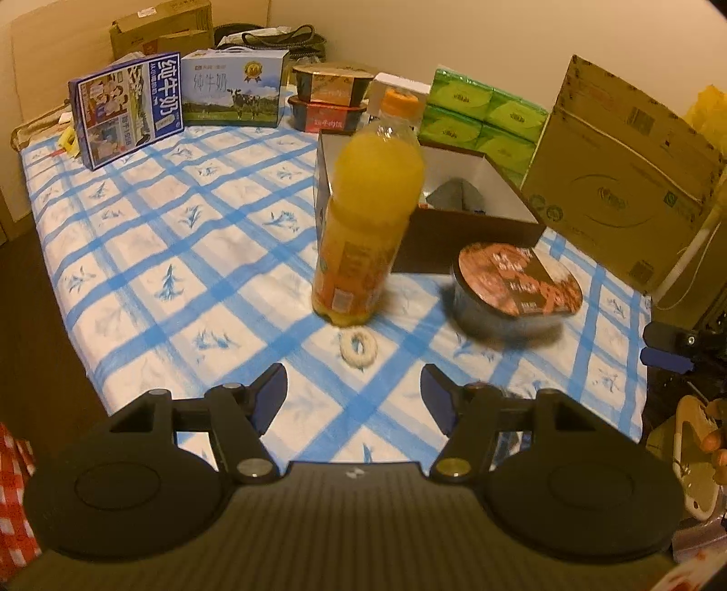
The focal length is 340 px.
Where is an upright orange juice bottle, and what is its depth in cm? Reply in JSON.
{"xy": [368, 214], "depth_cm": 31.0}
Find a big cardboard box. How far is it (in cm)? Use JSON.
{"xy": [627, 182], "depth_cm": 50.6}
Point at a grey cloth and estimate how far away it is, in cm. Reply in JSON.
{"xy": [455, 193], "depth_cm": 62.2}
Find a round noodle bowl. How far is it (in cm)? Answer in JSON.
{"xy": [518, 287], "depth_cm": 39.7}
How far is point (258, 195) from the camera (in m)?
0.584
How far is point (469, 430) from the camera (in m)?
0.074
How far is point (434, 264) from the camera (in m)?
0.498
